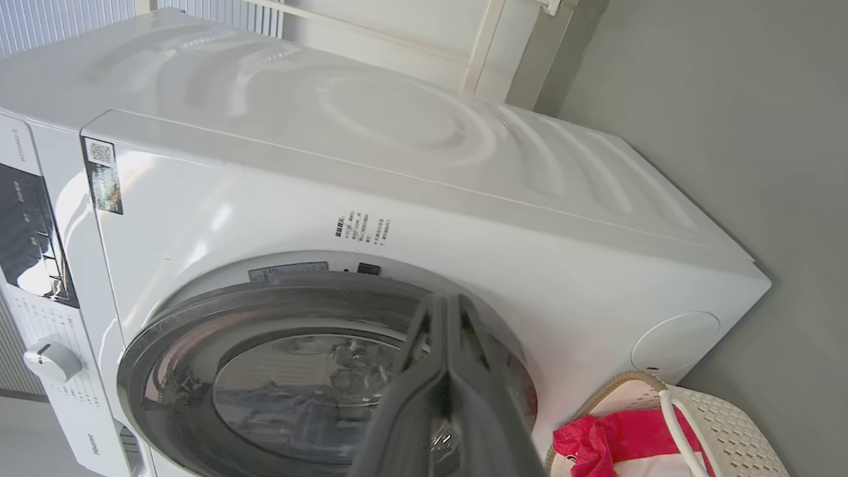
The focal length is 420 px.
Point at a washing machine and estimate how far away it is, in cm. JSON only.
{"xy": [234, 189], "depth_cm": 37.6}
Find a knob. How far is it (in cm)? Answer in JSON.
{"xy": [52, 362], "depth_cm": 47.6}
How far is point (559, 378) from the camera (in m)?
0.551
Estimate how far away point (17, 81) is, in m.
0.368
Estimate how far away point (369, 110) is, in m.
0.560
